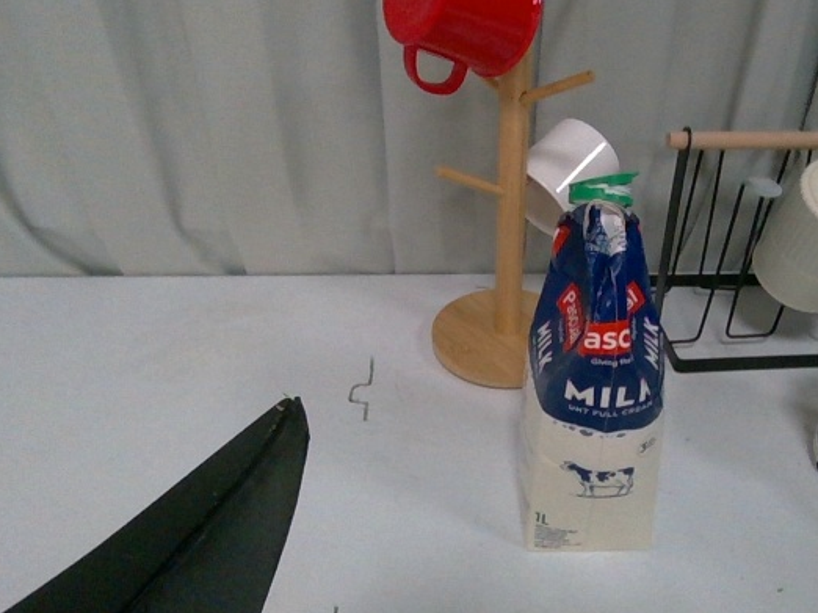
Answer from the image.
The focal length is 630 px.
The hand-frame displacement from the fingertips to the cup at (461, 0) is 1.0 inches to the left, 1.1 inches up and 11.5 inches forward.
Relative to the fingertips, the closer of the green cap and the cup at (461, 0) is the green cap.
